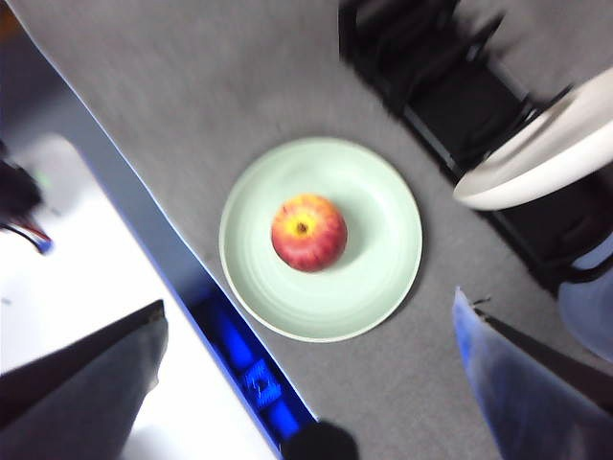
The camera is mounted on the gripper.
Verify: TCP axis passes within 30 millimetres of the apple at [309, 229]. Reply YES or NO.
NO
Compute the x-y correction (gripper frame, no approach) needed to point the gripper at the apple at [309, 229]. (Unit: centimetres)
0.3 centimetres left, then 6.8 centimetres down
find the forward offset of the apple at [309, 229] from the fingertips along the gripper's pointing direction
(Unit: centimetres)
24.4 centimetres
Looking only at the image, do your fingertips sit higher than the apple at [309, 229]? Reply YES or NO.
NO
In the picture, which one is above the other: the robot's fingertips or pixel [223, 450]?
the robot's fingertips
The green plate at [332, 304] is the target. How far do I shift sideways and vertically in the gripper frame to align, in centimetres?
1.9 centimetres right, then 15.3 centimetres down
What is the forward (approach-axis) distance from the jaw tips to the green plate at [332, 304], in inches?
10.1 inches
